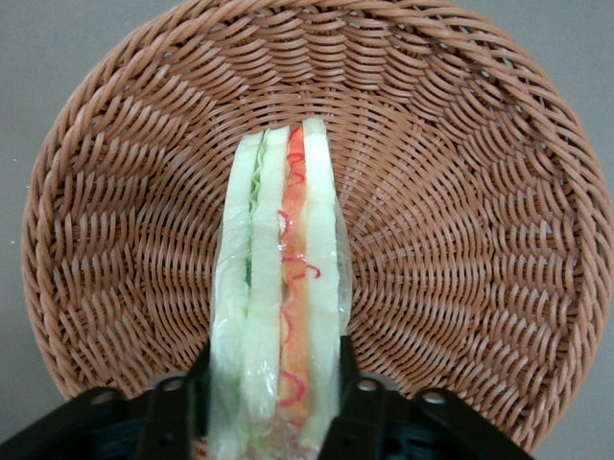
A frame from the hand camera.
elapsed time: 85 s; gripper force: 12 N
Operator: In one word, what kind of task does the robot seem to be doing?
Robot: Grasping
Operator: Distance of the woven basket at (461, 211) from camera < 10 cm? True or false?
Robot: false
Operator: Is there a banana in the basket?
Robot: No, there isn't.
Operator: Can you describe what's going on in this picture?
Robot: A black gripper is at the bottom of the view, with a sandwich in clear wrapping between its jaws. Behind it is a round, brown woven basket on a plain grey surface. The sandwich has white bread with green and orange-red fillings.
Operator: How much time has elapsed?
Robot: 85 s
